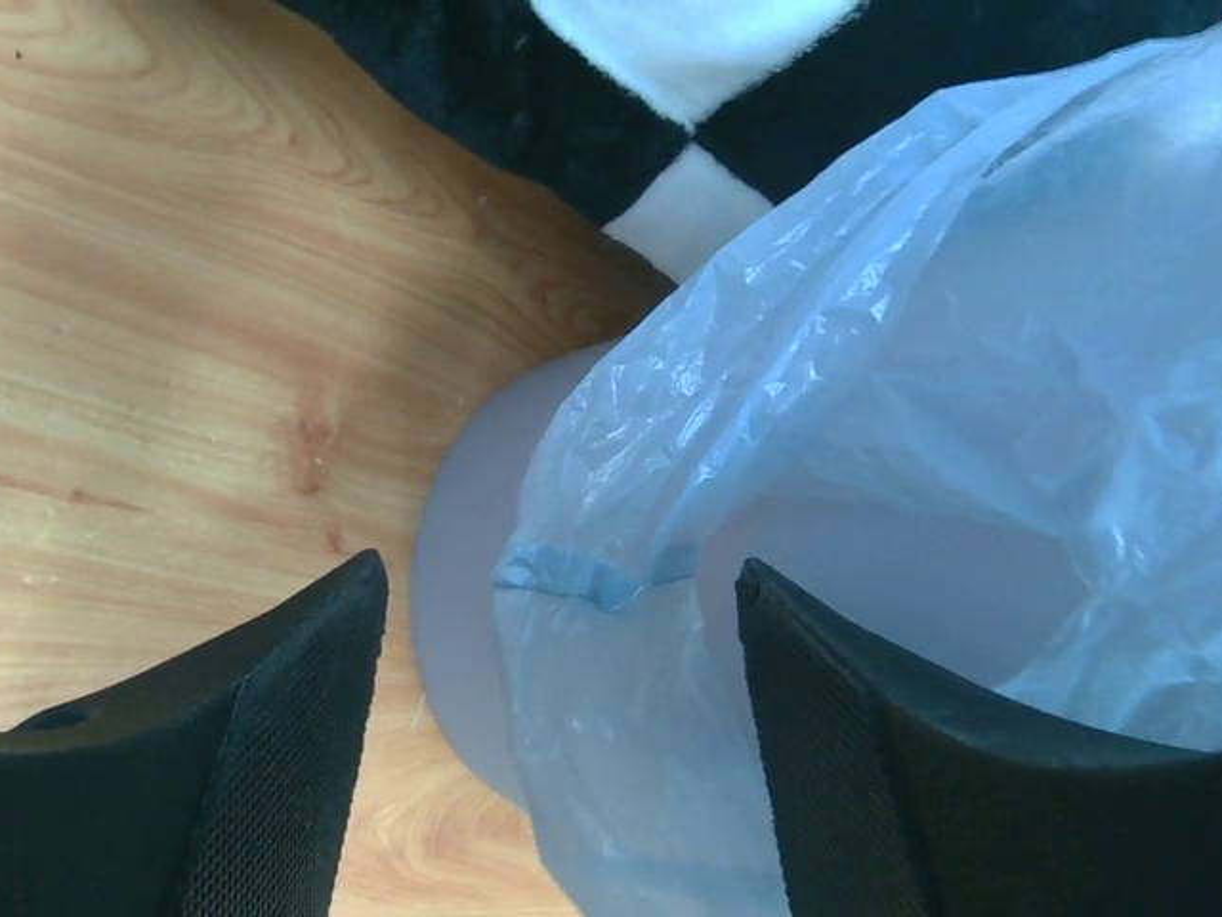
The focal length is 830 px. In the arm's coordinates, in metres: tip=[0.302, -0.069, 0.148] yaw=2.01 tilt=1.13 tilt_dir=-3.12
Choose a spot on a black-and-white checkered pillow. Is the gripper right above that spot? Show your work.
Black-and-white checkered pillow: at (674, 106)
Going straight down, the gripper lands at: (558, 569)
Gap right in the picture ≈ 0.061 m
Gap up in the picture ≈ 0.123 m
Picture right, in the arm's axes = (cos(yaw), sin(yaw)) = (cos(2.01), sin(2.01)) = (-0.425, 0.905)
Picture up, in the arm's axes = (-sin(yaw), cos(yaw)) = (-0.905, -0.425)
Move = gap right × picture right + gap up × picture up = 0.061 × (-0.425, 0.905) + 0.123 × (-0.905, -0.425) = (-0.137, 0.003) m
Goal = tip + move = (0.302, -0.069) + (-0.137, 0.003) = (0.165, -0.066) m
Length of the move = √((-0.137)² + 0.003²) = 0.137 m
Lined up (within 0.02 m)? 0.137 ≥ 0.02, so no
